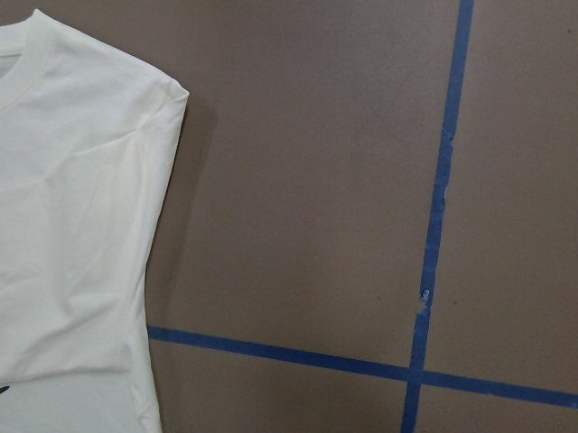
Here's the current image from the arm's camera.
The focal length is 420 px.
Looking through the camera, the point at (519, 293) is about 30 cm away.
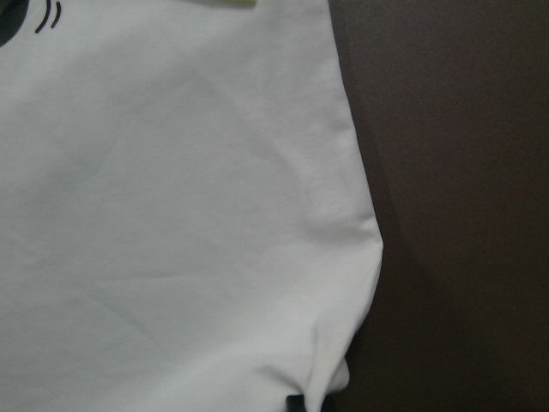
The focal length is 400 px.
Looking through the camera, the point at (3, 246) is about 22 cm away.
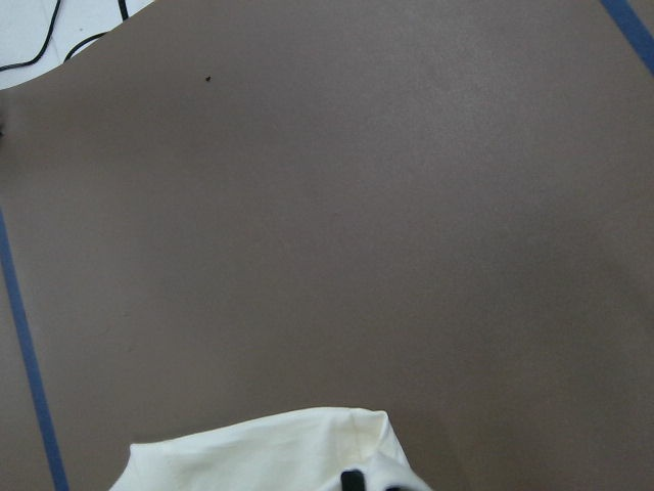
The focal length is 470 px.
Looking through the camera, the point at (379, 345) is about 25 cm away.
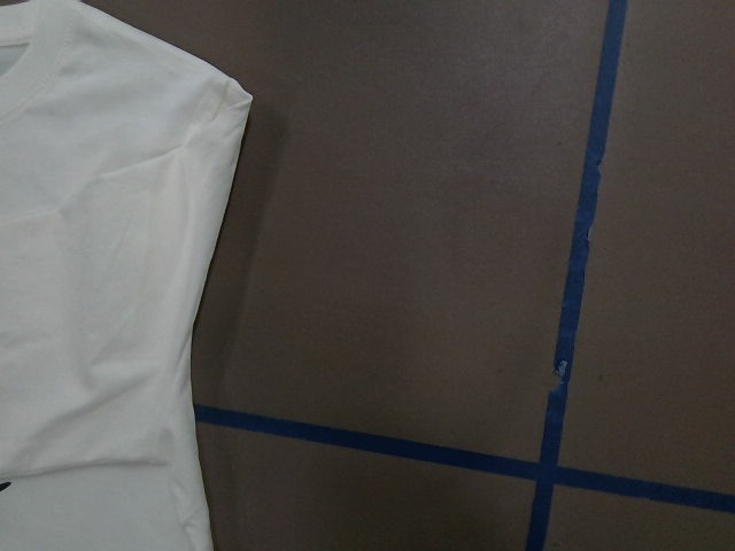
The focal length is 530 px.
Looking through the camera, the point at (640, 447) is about 29 cm away.
